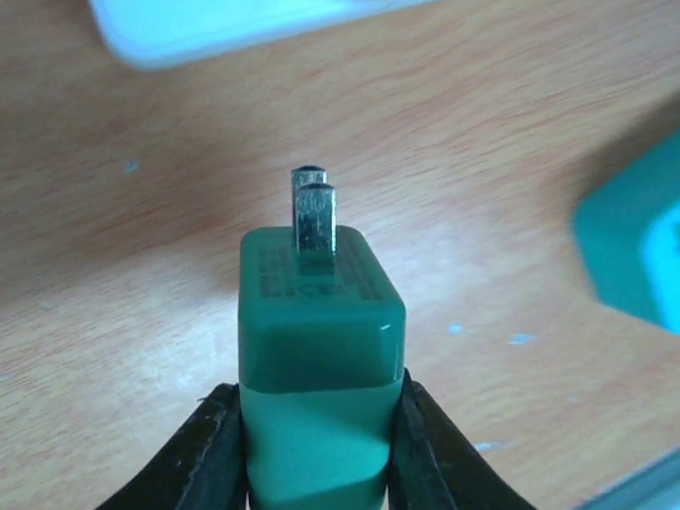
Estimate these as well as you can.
What's the depth of the green plug @ (319, 372) in this frame? Give it in centimetres. Round it. Number only. 8
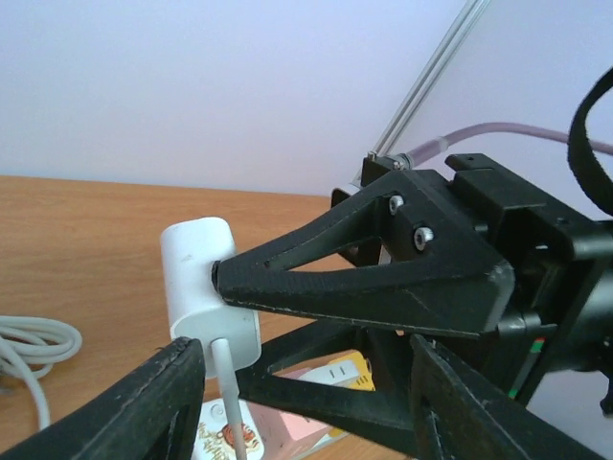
What's the depth of the plug @ (203, 288) in this frame? Give it in centimetres. Round it. Number only. 12
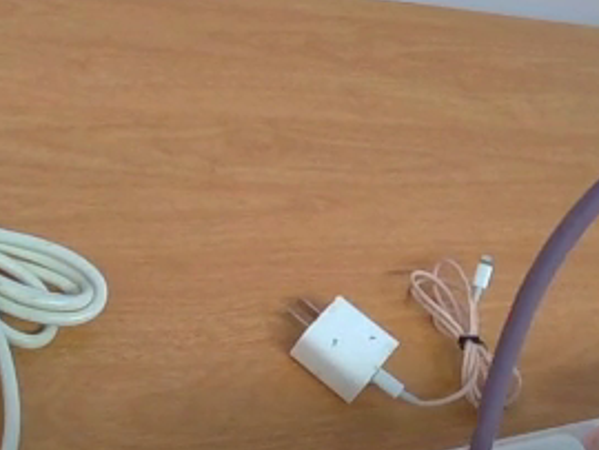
What's the depth of the small charger @ (340, 346) in this frame? Give it in centimetres. Round it. Number only. 45
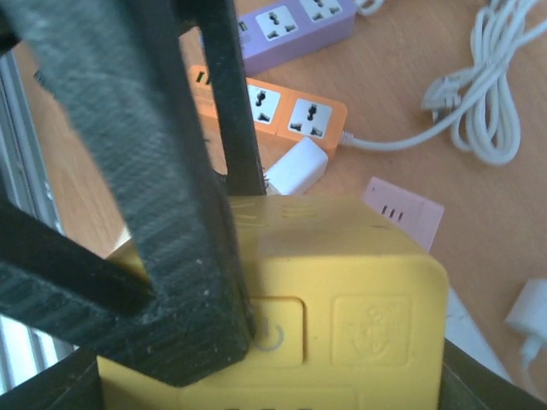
What's the depth of the white block @ (295, 166) in this frame? Give it in centimetres. Round it. Number only. 27
